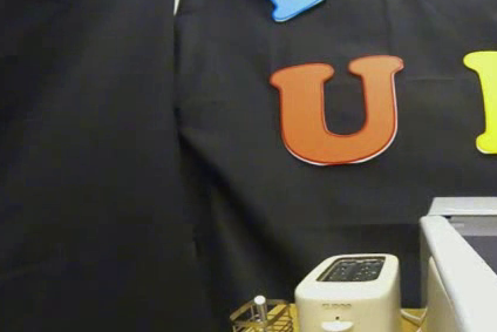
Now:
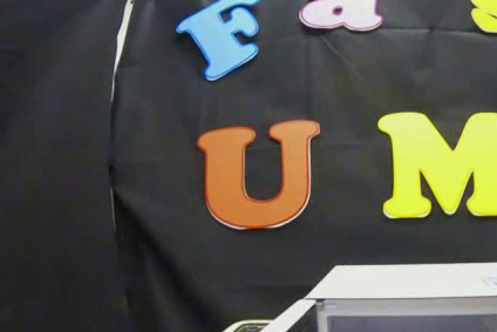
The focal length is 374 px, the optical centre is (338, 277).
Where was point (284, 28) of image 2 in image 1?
out of view
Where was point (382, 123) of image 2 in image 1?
[468, 60]
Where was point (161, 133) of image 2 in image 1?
[228, 74]
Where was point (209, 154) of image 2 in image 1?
[283, 90]
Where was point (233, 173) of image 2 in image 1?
[312, 108]
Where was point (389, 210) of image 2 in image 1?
[483, 145]
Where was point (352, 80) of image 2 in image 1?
[431, 19]
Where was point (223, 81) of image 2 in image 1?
[293, 22]
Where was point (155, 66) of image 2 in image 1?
[217, 11]
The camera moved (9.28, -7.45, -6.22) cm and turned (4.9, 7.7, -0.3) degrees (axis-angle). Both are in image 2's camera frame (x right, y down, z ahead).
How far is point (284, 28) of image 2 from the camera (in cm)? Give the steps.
Match in image 1: out of view, so can't triangulate
Estimated depth ≈ 77.2 cm
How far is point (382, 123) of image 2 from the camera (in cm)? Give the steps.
Match in image 1: (468, 60)
Lens distortion: too large to triangulate
Estimated depth ≈ 80.4 cm
